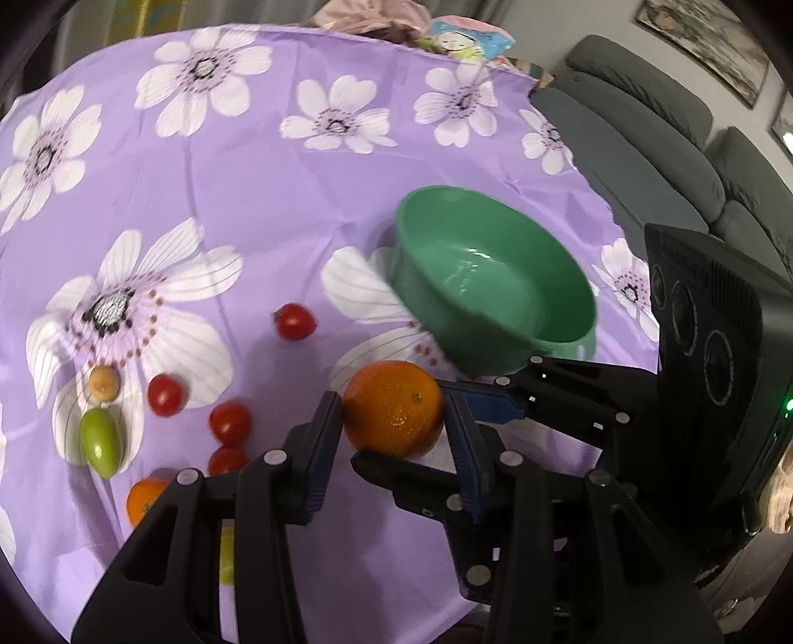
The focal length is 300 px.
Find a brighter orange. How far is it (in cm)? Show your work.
Location: (392, 399)
Opposite edges: (393, 360), (393, 455)
Span in pixels = 455 - 360 = 95 px
True span ≈ 3.8 cm
Depth = focal length · true span / span in pixels = 300 · 3.8 / 95 = 12.0 cm
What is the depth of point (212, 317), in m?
0.205
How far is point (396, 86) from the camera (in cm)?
51.2
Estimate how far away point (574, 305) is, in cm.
27.3
